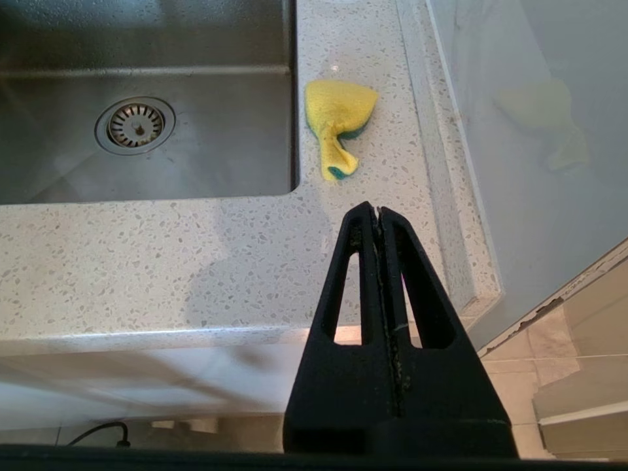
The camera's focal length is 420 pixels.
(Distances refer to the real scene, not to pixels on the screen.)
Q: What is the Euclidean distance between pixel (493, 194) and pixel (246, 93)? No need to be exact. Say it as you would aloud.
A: Forty-eight centimetres
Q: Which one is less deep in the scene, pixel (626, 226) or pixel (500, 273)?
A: Pixel (626, 226)
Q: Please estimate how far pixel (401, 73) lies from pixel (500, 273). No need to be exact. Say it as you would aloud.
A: Twenty-one centimetres
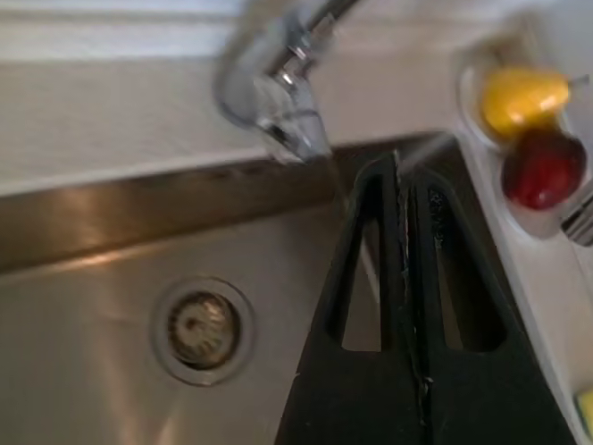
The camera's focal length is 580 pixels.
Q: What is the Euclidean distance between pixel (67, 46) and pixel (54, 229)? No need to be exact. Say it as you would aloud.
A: Fifteen centimetres
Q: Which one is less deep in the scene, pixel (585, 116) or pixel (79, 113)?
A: Pixel (79, 113)
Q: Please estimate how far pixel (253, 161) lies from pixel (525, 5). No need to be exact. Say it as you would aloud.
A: Thirty-six centimetres
